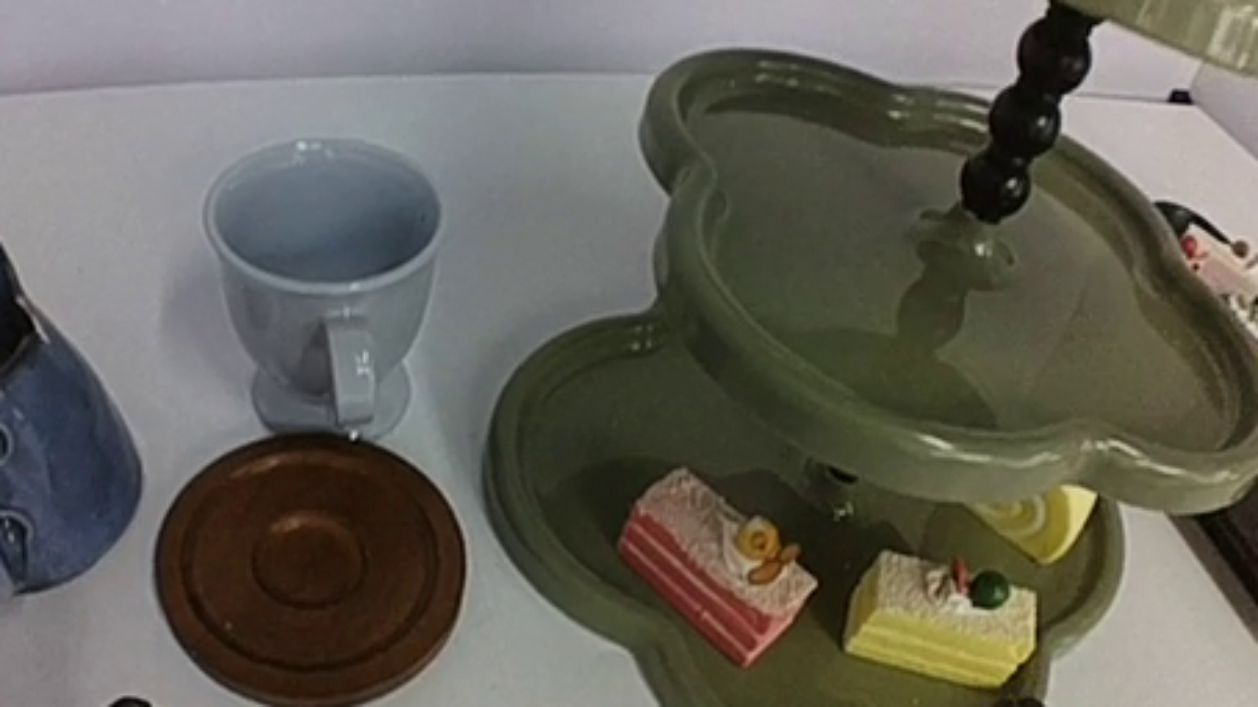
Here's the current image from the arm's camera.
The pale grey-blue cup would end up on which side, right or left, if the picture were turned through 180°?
Right.
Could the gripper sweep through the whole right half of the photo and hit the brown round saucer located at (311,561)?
No.
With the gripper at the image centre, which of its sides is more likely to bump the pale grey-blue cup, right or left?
Left.
